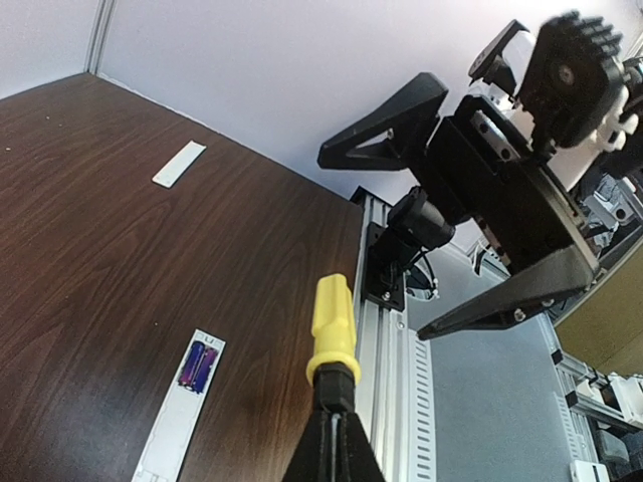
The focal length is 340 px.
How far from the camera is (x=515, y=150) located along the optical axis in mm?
153

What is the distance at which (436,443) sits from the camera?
33.0 cm

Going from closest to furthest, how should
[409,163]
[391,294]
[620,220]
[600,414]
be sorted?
1. [409,163]
2. [391,294]
3. [600,414]
4. [620,220]

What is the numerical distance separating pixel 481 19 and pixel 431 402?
62.7 centimetres

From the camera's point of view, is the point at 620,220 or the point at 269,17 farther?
the point at 620,220

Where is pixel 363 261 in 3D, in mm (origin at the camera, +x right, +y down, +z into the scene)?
(51, 17, 522)

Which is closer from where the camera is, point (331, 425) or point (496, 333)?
point (331, 425)

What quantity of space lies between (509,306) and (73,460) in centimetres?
29.3

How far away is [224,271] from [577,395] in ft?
2.202

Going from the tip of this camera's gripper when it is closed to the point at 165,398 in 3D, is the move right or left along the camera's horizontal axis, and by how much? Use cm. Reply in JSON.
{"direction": "left", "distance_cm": 12.8}

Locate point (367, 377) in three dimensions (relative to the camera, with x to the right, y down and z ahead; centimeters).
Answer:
(4.2, 14.2, 36.1)

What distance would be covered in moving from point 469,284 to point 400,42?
48.6 cm

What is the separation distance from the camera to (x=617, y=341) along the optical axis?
1.763 meters

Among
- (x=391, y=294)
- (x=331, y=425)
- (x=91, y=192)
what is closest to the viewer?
(x=331, y=425)

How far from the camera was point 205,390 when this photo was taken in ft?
0.807

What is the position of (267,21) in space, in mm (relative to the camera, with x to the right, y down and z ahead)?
(-117, -430, 530)

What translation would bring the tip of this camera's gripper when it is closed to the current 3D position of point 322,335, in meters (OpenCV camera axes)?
(-0.004, -0.020, 0.034)

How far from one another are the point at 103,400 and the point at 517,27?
2.040 feet

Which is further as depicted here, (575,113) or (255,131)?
(255,131)

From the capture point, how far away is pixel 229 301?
35.0cm

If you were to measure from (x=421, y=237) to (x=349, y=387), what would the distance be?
15.27 inches

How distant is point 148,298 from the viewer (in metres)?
0.300

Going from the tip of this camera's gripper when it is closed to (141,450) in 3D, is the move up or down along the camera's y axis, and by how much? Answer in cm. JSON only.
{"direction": "down", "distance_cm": 9.9}

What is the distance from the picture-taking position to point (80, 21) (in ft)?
1.541

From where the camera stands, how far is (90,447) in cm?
17.9

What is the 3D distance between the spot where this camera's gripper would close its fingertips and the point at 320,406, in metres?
0.008

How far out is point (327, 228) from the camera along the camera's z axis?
54.4 cm
